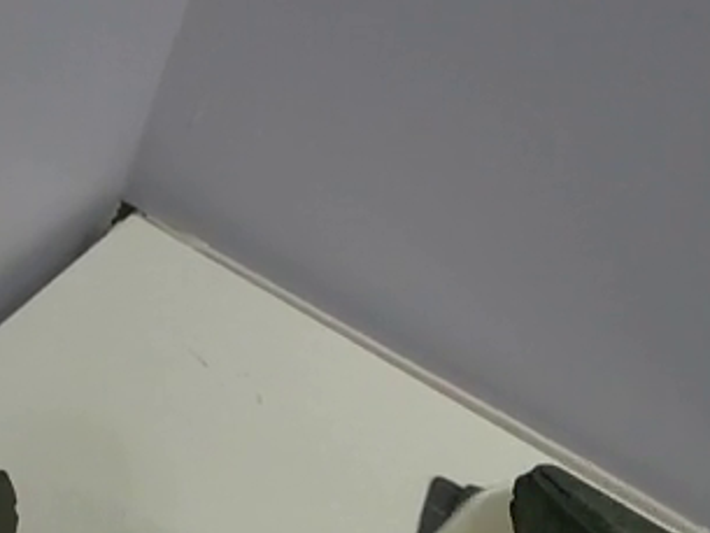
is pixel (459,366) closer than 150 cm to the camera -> Yep.
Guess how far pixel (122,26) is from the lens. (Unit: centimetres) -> About 65.0 cm.
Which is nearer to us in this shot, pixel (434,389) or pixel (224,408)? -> Pixel (224,408).
